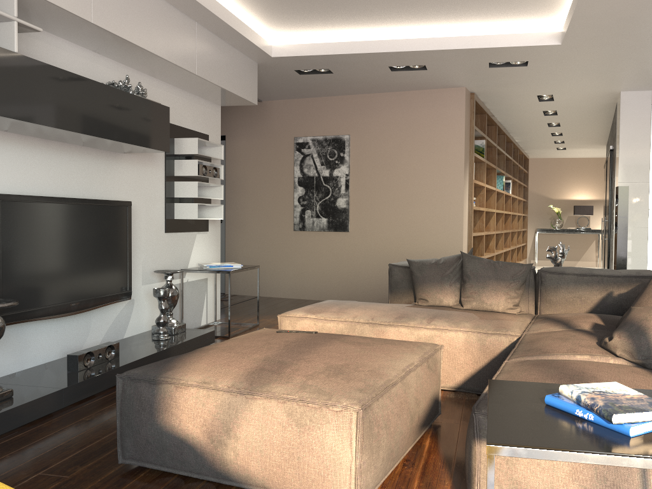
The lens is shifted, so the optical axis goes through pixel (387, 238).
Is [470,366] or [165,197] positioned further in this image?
[165,197]

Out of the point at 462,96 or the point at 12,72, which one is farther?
the point at 462,96

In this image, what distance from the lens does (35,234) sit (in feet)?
10.3

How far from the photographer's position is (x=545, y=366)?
7.24ft

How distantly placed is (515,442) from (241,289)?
6598 millimetres

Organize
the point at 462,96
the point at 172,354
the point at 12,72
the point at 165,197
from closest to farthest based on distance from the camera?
the point at 12,72
the point at 172,354
the point at 165,197
the point at 462,96

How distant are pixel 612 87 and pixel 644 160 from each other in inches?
35.3

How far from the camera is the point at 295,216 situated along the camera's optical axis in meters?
6.99

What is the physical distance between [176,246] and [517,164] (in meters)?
7.50

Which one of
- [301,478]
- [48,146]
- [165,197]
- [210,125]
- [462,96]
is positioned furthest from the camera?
[462,96]

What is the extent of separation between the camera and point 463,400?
3125 mm

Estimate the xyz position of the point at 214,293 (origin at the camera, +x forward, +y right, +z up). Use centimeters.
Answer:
(531, -164, -52)

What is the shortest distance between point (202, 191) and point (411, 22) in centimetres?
239

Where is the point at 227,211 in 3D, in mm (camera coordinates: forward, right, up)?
(7369, -2104, 367)

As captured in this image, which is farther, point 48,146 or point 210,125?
point 210,125

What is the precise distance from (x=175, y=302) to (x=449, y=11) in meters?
3.15

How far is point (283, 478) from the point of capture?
192 centimetres

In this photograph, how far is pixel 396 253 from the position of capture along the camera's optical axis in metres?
6.57

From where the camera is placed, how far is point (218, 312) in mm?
5505

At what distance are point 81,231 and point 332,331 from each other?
1670 mm

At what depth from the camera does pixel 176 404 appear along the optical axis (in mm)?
2081

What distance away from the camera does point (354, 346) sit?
2.50m

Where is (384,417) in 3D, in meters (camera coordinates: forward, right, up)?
(2.00, -0.01, -0.64)
